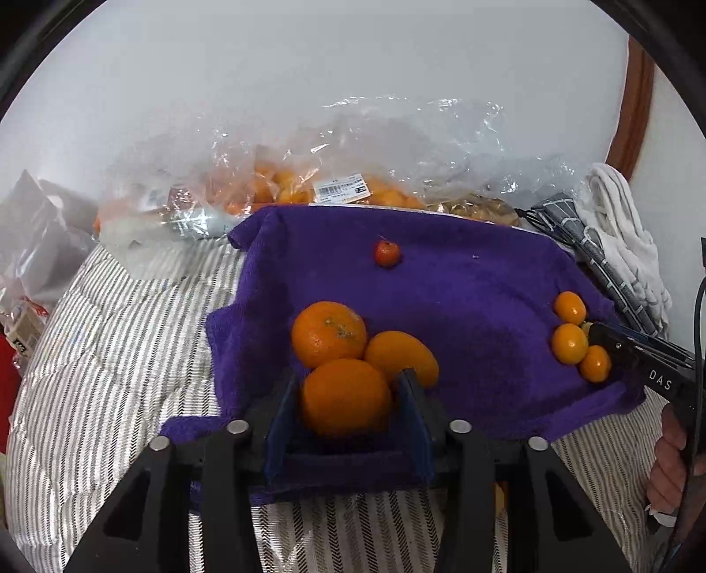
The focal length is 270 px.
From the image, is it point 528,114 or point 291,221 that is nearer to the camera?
point 291,221

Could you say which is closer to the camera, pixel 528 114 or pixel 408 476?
pixel 408 476

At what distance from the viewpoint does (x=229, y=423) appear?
0.244 ft

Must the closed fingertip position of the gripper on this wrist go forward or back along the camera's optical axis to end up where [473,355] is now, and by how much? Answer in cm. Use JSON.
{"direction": "forward", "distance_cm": 3.9}

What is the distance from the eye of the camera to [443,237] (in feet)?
0.813

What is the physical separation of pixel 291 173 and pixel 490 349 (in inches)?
10.19

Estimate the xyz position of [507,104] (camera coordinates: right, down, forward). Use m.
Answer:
(0.247, -0.317, 0.282)

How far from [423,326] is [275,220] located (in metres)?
0.140

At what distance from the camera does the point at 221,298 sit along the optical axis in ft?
0.614

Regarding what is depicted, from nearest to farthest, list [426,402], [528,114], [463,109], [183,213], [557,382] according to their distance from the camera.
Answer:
[426,402] < [557,382] < [183,213] < [463,109] < [528,114]

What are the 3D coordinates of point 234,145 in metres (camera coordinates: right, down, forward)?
(-0.124, -0.174, 0.237)

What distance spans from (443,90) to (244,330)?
0.388 meters

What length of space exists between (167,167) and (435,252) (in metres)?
0.294

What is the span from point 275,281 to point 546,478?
17.6cm

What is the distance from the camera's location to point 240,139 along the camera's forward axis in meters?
0.242

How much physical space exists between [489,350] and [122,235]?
0.364 m

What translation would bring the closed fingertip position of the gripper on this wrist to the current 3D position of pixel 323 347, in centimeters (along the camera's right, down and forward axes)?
(-1.3, -1.4, 0.1)

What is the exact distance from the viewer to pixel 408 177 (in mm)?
290

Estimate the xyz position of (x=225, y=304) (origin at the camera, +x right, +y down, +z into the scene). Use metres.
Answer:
(-0.091, -0.001, 0.184)

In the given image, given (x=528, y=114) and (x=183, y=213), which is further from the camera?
(x=528, y=114)

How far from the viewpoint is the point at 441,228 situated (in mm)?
245

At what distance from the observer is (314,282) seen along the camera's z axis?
201 millimetres

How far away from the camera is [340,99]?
0.895 ft

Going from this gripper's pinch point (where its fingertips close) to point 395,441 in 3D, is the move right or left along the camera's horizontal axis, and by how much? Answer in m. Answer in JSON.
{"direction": "right", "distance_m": 0.023}

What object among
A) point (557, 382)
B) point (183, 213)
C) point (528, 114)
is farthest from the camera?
point (528, 114)

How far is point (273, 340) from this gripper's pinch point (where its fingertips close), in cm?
4.7

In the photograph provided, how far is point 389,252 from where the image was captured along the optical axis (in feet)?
0.712
